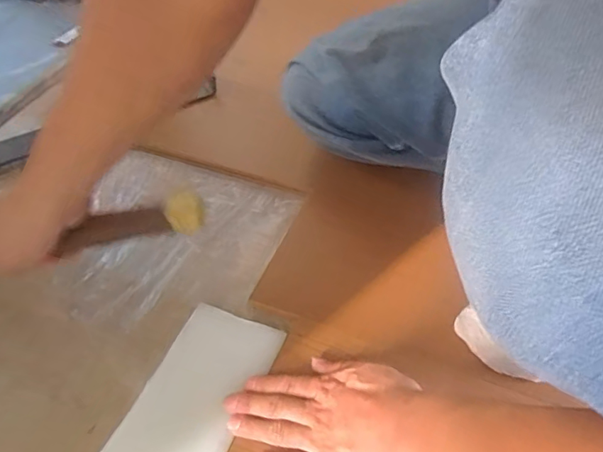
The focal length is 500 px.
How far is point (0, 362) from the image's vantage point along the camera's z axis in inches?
22.19

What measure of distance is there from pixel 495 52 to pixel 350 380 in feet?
1.196

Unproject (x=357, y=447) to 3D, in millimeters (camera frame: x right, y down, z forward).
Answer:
(47, 176, 400)

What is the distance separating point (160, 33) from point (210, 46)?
37 mm

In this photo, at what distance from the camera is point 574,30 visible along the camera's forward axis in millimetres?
96

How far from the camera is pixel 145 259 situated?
2.016 feet

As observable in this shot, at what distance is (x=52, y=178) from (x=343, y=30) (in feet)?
1.050

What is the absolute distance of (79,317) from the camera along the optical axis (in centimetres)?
58.2

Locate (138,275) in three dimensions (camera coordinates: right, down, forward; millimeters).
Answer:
(-180, 55, 599)

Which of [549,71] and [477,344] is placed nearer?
[549,71]

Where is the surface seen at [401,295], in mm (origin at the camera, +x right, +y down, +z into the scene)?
(108, 73, 517)

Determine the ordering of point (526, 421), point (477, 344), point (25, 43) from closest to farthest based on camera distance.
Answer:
1. point (526, 421)
2. point (477, 344)
3. point (25, 43)

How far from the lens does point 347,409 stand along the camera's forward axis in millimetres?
417

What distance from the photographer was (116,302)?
1.906 ft

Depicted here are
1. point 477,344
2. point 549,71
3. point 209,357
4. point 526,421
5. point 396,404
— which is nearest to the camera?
point 549,71

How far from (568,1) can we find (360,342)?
1.417 feet

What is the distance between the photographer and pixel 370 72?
0.512m

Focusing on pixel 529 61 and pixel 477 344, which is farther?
pixel 477 344

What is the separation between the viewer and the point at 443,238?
0.543m

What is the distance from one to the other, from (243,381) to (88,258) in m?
0.252

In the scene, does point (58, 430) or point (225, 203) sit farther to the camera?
point (225, 203)

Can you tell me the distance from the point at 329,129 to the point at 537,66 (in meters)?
0.459

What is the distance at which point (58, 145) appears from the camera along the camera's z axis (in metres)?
0.429
